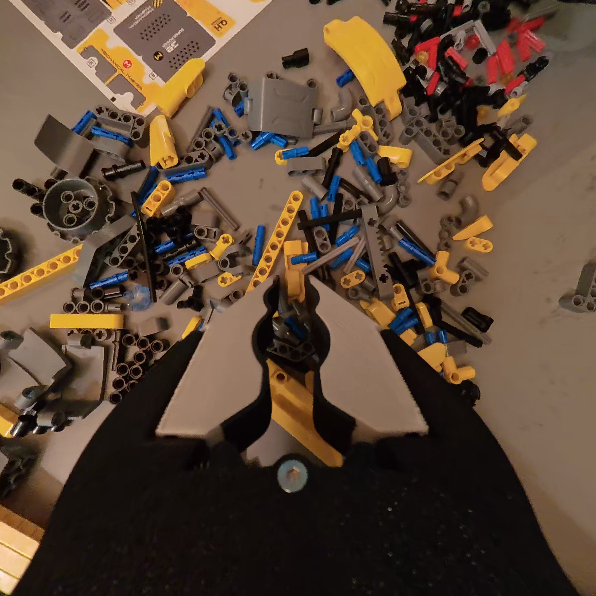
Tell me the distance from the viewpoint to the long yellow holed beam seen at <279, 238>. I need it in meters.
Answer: Approx. 0.155 meters.
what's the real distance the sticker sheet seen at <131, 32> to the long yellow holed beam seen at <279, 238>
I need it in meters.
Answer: Approx. 0.164 meters.
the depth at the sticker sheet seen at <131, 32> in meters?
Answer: Approx. 0.172 meters.
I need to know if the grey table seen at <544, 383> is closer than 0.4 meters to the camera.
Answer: Yes.
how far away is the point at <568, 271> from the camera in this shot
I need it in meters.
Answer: Approx. 0.168 meters.
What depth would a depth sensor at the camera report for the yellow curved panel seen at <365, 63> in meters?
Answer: Approx. 0.160 meters.
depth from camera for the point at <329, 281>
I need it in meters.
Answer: Approx. 0.158 meters.
